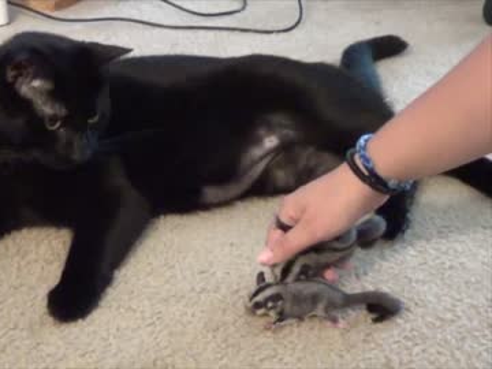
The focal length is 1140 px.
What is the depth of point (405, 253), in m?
1.387
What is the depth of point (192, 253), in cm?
140.9
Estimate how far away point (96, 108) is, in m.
1.407
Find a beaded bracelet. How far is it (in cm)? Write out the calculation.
Pixel: (371, 170)
Edge pixels: (351, 149), (399, 192)
Size in the image = √((399 - 351)² + (192 - 149)²) = 64 px
Physical size ≈ 5.5 cm
Depth = focal length · physical size / size in the image = 1140 · 5.5 / 64 = 98.0 cm
